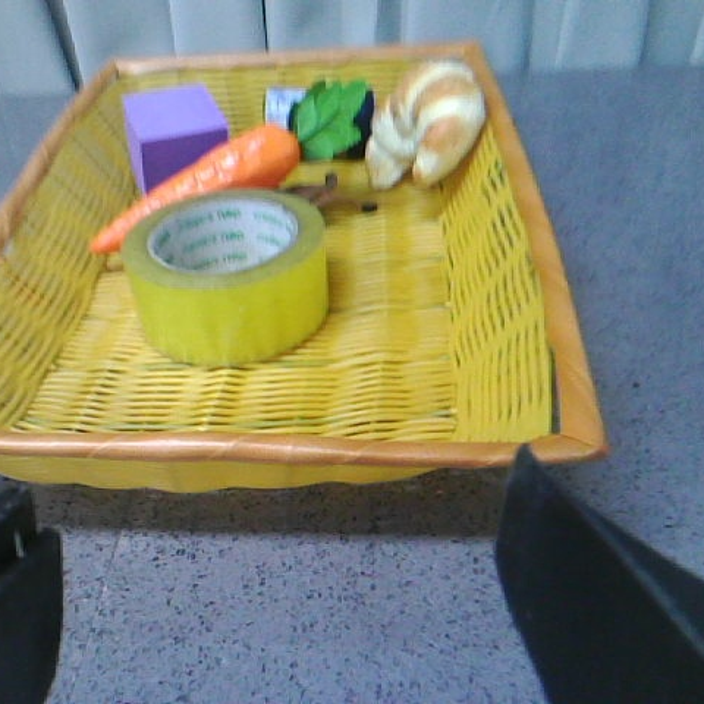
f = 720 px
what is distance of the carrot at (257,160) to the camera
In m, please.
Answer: The z-distance from the camera to the carrot is 0.439 m.
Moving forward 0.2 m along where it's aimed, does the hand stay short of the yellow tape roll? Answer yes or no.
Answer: yes
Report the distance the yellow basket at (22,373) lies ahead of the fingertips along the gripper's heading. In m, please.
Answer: The yellow basket lies ahead of the gripper tips, along the gripper axis, by 0.240 m.
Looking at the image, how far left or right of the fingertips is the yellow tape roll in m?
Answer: The arm's lateral step to align the jaws with the yellow tape roll is 0.004 m left.
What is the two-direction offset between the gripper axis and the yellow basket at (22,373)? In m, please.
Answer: The in-plane displacement from the gripper axis to the yellow basket at (22,373) amounts to 0.125 m left and 0.077 m down.
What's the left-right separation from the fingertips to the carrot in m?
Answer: The side offset from the fingertips to the carrot works out to 0.006 m left.
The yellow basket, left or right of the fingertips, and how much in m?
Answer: For the fingers to line up with the yellow basket, the hand should shift 0.125 m left.
